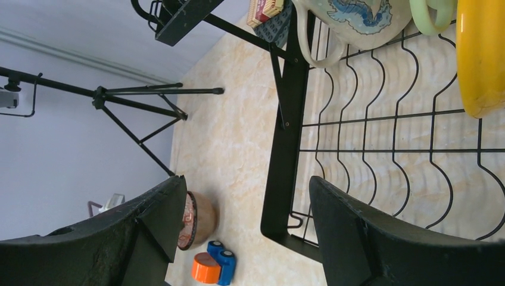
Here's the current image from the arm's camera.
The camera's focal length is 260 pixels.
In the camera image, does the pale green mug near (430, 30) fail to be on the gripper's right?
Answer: no
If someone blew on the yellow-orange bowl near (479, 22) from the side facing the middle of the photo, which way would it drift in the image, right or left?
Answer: right
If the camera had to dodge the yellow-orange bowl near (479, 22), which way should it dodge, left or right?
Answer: left
